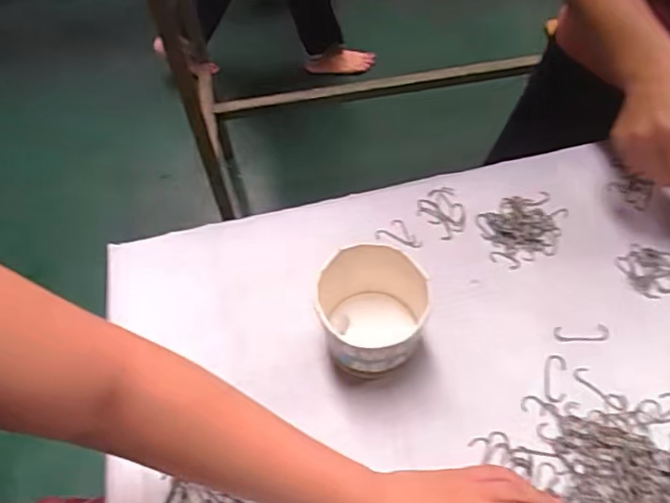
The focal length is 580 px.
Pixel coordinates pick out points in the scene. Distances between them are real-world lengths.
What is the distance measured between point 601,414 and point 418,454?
0.150m

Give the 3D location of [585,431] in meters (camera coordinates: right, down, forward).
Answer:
(0.195, 0.140, 0.455)

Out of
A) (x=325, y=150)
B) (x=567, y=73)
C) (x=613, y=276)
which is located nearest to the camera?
(x=613, y=276)

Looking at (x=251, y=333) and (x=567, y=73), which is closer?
(x=251, y=333)

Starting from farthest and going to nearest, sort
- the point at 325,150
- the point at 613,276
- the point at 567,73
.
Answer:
the point at 325,150 → the point at 567,73 → the point at 613,276

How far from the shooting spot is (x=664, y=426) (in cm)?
45.7

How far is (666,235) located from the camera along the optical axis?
564 mm

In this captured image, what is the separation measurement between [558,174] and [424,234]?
6.32 inches

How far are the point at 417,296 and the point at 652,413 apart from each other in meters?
0.205

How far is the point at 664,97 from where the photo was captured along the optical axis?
0.497 m

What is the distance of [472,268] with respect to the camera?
547mm

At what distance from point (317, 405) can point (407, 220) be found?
211 millimetres

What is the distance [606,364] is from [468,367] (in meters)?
0.115

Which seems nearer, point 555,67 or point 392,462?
point 392,462

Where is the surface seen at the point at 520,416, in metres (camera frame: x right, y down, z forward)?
(0.147, 0.131, 0.465)

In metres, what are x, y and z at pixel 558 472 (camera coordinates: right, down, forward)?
(0.168, 0.166, 0.439)

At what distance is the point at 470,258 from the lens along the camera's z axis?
0.556 m

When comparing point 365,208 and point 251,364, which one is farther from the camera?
point 365,208

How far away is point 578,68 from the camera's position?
30.17 inches

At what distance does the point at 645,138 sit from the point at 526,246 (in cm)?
13.8

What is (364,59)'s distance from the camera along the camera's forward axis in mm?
1962

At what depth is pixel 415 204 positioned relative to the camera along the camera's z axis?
0.594m

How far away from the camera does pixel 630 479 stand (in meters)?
0.428
